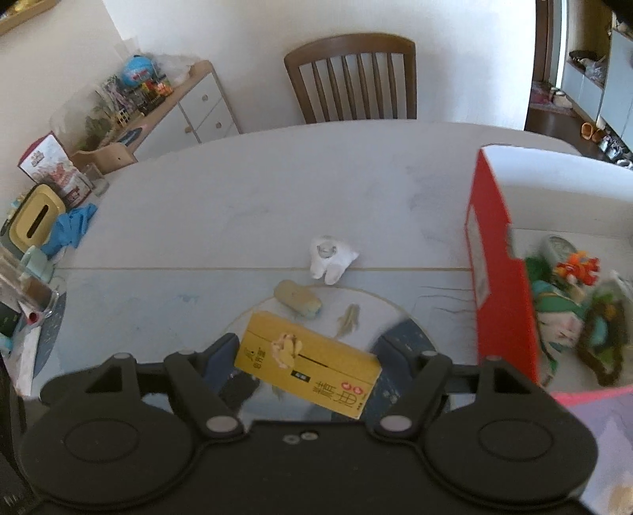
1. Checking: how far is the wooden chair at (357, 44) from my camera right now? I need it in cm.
76.2
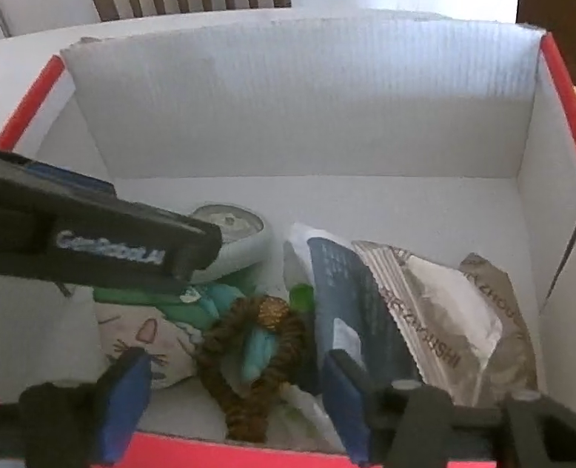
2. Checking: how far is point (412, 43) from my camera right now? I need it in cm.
27.0
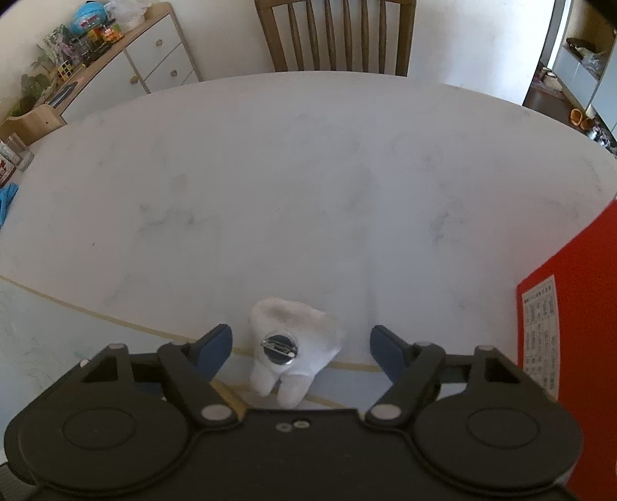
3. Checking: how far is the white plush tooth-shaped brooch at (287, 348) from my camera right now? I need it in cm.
13.9
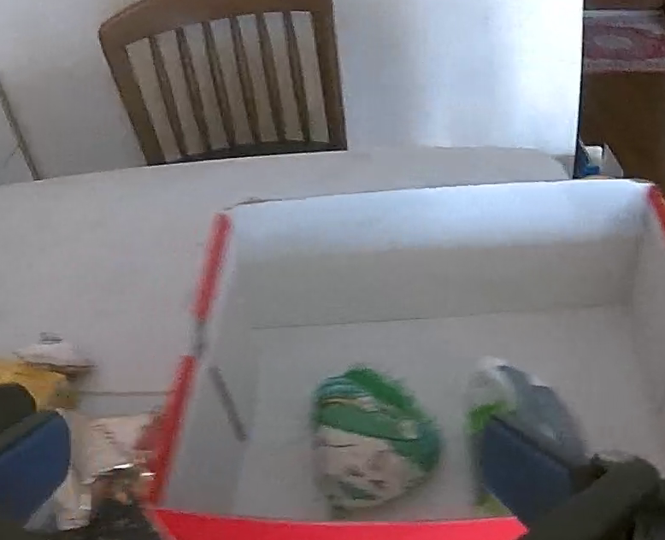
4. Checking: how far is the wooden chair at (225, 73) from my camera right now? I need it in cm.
121.8
